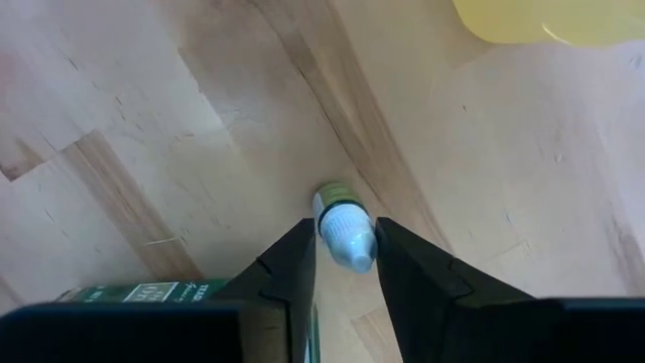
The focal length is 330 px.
pixel (388, 331) depth from viewpoint	0.154 m
the tiny white-capped bottle located at (340, 217) observed depth	0.103 m
depth to pixel (446, 97)	0.129 m
camera distance pixel (243, 135) minus pixel (430, 337)	0.063 m
pixel (609, 56) distance to camera	0.127 m
